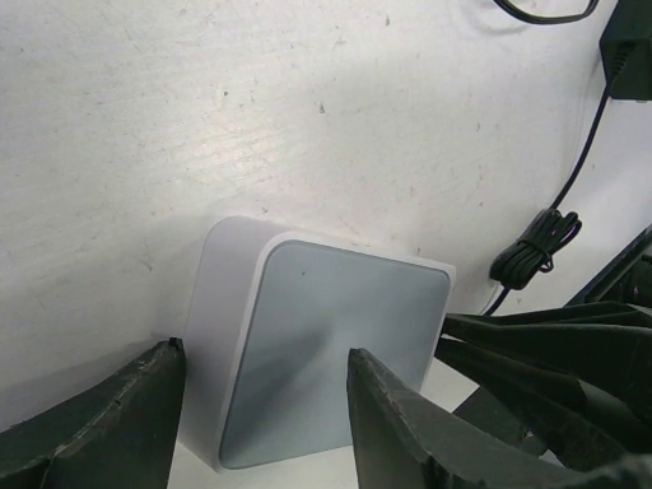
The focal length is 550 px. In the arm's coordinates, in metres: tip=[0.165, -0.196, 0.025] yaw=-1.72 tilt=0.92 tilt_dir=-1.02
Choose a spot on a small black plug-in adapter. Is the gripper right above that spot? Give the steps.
Small black plug-in adapter: at (639, 51)
Going straight down, the gripper lands at: (263, 356)
Gap right in the image: about 0.265 m
Gap up in the image: about 0.089 m
Image right, in the arm's axes = (cos(yaw), sin(yaw)) = (cos(-1.72), sin(-1.72)) = (-0.149, -0.989)
Image up, in the arm's axes = (-sin(yaw), cos(yaw)) = (0.989, -0.149)
Move = gap right * image right + gap up * image up = 0.265 * (-0.149, -0.989) + 0.089 * (0.989, -0.149) = (0.049, -0.275) m
Target = tip + move = (0.165, -0.196) + (0.049, -0.275) = (0.214, -0.471) m
Distance to move = sqrt(0.049^2 + (-0.275)^2) = 0.279 m
Lined up (within 0.02 m)? 0.279 >= 0.02, so no
